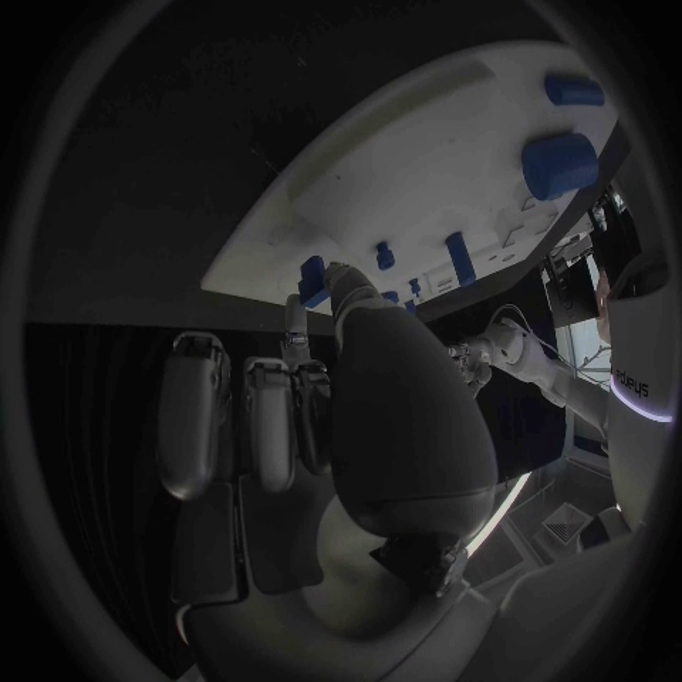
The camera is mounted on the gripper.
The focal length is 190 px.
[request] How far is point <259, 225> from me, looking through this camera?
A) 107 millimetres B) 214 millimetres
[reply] A)
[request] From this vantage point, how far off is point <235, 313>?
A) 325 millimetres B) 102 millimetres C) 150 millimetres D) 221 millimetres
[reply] D)
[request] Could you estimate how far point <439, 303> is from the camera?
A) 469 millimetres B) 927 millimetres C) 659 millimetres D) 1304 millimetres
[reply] A)
